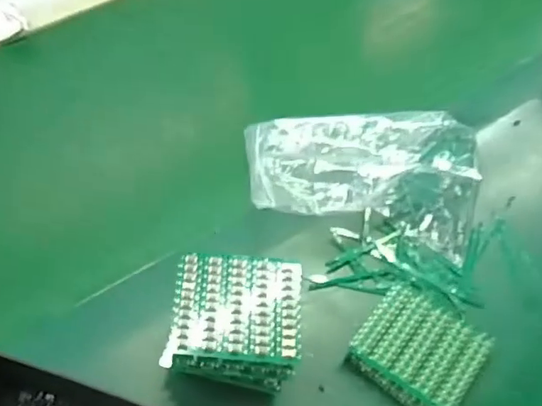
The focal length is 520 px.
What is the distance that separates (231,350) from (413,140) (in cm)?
31.5

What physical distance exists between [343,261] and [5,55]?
491 millimetres

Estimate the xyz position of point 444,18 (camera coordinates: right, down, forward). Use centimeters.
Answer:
(28.9, -31.3, 106.0)

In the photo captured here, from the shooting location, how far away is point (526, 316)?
1.611ft

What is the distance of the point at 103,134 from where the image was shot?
0.76m

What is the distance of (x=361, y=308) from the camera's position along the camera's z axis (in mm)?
478

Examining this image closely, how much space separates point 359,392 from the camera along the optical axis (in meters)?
0.43

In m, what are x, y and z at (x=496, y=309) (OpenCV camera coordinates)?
(0.192, 0.097, 0.493)

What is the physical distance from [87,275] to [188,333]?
0.41 m

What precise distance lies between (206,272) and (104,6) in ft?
1.71

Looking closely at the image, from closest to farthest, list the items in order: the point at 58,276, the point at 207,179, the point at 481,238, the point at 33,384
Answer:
the point at 33,384 → the point at 481,238 → the point at 58,276 → the point at 207,179

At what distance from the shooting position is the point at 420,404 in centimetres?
41.7

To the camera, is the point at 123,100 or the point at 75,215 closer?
the point at 75,215

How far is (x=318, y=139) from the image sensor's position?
0.56m

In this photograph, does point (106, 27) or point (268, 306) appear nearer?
point (268, 306)

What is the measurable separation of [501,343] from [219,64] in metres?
0.65

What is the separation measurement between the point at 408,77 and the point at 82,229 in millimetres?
662

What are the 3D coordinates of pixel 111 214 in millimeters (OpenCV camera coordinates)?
(-239, 16, 756)

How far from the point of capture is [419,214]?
53.5 centimetres

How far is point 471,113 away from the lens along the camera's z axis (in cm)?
101.7

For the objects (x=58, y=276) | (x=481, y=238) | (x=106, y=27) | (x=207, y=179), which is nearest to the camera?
(x=481, y=238)

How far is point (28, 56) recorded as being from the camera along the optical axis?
2.179 feet

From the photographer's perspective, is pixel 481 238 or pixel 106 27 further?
pixel 106 27
